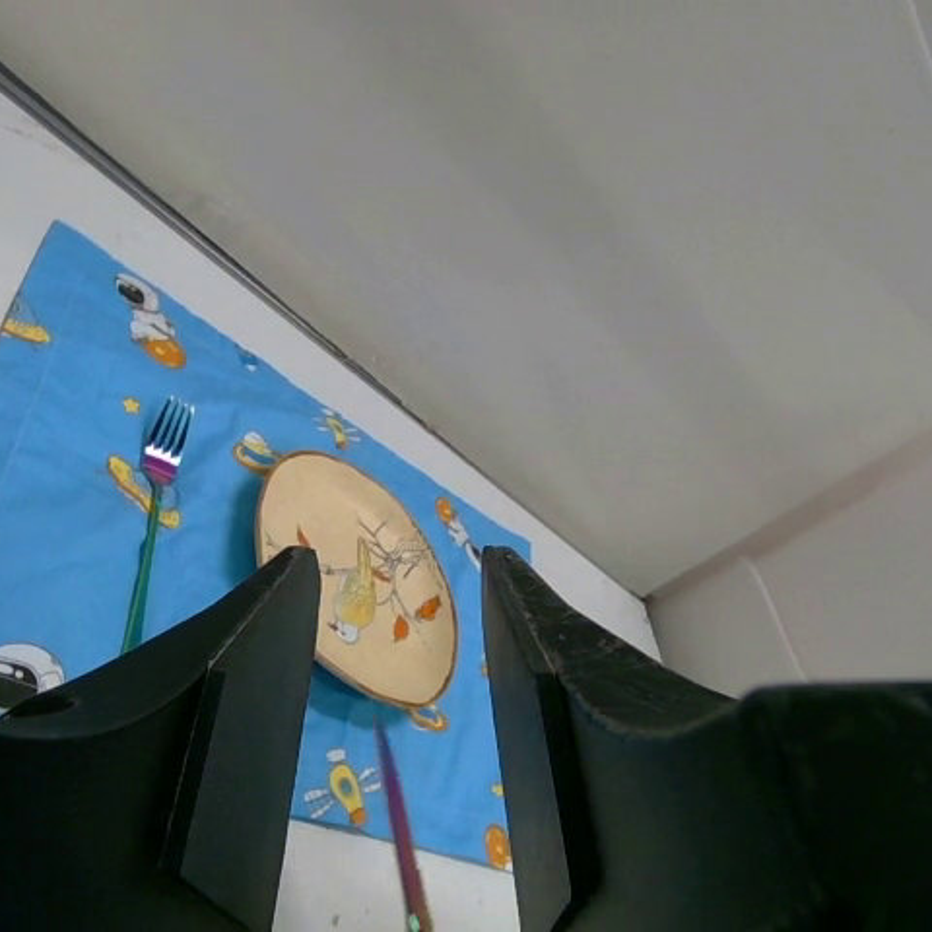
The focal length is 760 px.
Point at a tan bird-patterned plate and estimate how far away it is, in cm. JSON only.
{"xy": [387, 639], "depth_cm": 54.4}
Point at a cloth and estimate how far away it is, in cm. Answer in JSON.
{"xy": [2, 597], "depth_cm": 34.5}
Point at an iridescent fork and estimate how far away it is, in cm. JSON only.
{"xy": [167, 441], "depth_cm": 48.2}
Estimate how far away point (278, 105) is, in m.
0.62
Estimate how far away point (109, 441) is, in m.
0.45
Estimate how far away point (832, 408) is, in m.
0.90
